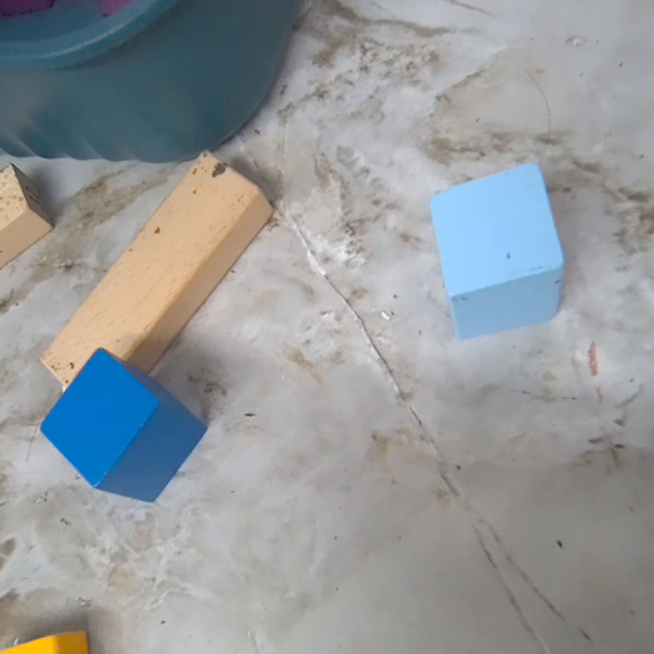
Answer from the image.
Moving the light blue cube near (498, 240) the least distance sideways to touch a side border, which border, right or left, would it touch?
A) left
B) right
B)
If you flipped this picture across its vertical axis, on which side of the dark blue cube near (120, 427) would the light blue cube near (498, 240) be: right or left?
A) left
B) right
A)
In a selfie-style mirrored version of this photo, is the dark blue cube near (120, 427) on the right side?
A) no
B) yes
B)
